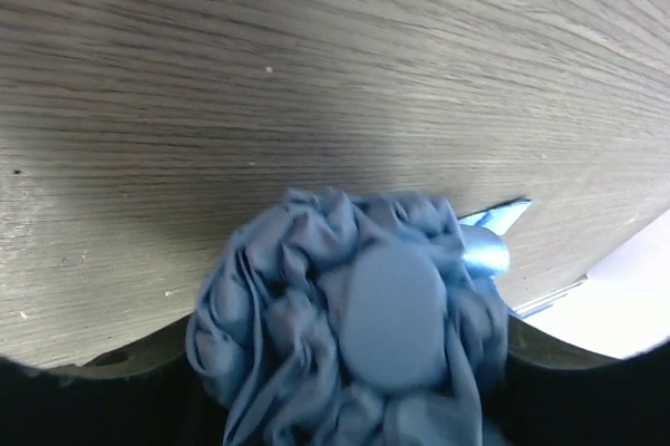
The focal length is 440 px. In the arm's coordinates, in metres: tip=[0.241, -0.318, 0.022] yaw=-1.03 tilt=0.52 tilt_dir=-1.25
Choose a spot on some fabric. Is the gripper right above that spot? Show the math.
Fabric: at (269, 319)
Spot straight below the gripper: (329, 244)
Error right in the image ≈ -0.031 m
Error up in the image ≈ 0.059 m (measured parallel to the ground, though from here the point appears below the landing spot)
Image right, in the arm's axes = (cos(yaw), sin(yaw)) = (cos(-1.03), sin(-1.03)) = (0.515, -0.857)
Image up, in the arm's axes = (-sin(yaw), cos(yaw)) = (0.857, 0.515)
Move = error right × image right + error up × image up = -0.031 × (0.515, -0.857) + 0.059 × (0.857, 0.515) = (0.035, 0.057) m
New position = tip + move = (0.241, -0.318) + (0.035, 0.057) = (0.276, -0.261) m
Distance to move = √(0.035² + 0.057²) = 0.067 m
Lined up (within 0.02 m)? 0.067 ≥ 0.02, so no
